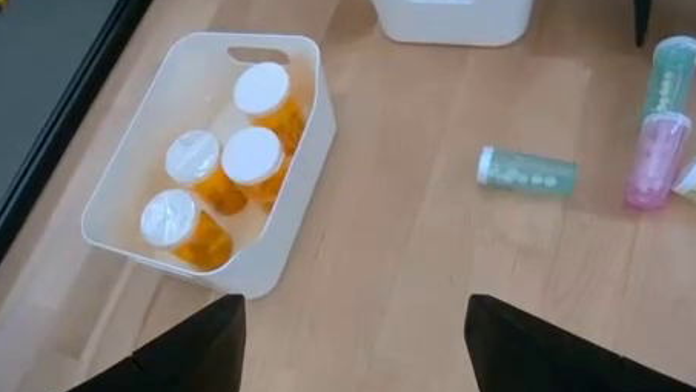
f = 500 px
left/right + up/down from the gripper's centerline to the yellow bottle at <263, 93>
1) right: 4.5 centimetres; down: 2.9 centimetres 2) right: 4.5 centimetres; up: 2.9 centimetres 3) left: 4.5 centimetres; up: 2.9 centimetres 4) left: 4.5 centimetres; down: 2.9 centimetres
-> 3
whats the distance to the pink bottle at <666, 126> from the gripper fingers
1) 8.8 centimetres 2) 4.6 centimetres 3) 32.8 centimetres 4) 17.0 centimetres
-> 3
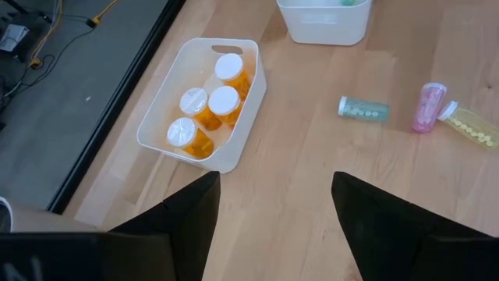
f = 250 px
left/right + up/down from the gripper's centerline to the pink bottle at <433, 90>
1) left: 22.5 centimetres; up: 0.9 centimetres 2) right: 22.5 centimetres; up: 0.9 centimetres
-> 2
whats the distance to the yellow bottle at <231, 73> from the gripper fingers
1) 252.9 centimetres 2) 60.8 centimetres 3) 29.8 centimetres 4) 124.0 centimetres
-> 3
